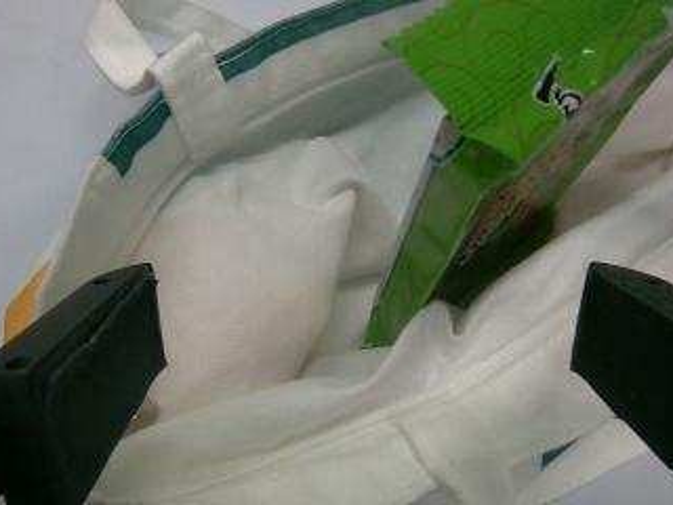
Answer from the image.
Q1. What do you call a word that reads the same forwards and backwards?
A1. It's called a palindrome.

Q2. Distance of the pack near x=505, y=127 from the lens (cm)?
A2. about 8.4cm

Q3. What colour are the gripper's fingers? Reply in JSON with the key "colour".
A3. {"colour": "black"}

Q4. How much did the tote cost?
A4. Can't tell from the photo.

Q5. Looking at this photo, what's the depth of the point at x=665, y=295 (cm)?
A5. about 7.0cm

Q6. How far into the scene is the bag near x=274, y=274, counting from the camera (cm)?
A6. about 15.6cm

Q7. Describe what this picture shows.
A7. Two dark gripper fingers are over an open white cloth bag with green trim, which has a shiny green packet standing inside it.

